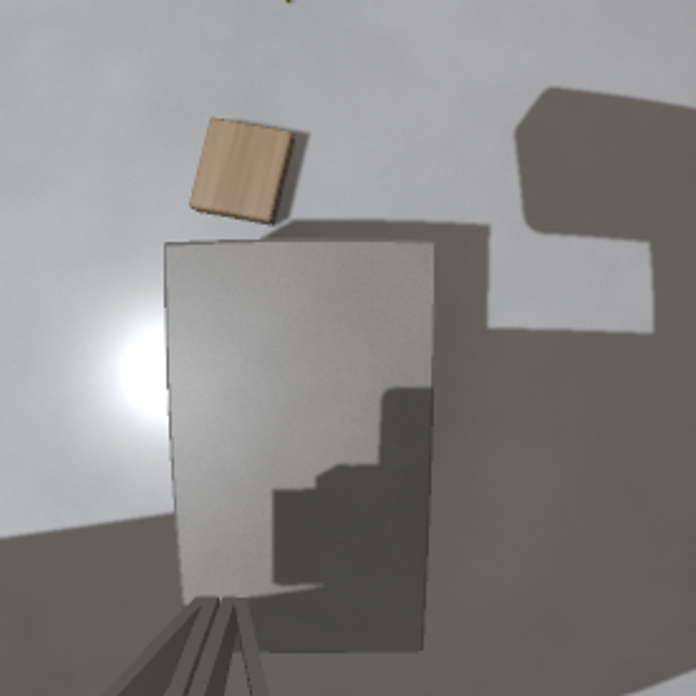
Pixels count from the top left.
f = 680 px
From the viewpoint, the point at (566, 165) is farther than the point at (429, 250) by approximately 8 centimetres.
The segment joining the point at (182, 409) and the block at pixel (303, 435) has a length of 3 centimetres.
The distance between the lens and the point at (581, 366) is 22 centimetres.
The real-world distance between the point at (581, 366) and the point at (467, 339) is approximately 4 centimetres.
Going straight from the point at (566, 165) to the point at (684, 422) covers 10 centimetres.
The camera is separated from the block at pixel (303, 435) by 14 centimetres.
For the point at (684, 422) versus the point at (182, 409), the deeper object is the point at (684, 422).
Measured point to point, the point at (429, 250) and the point at (293, 218) are 9 centimetres apart.
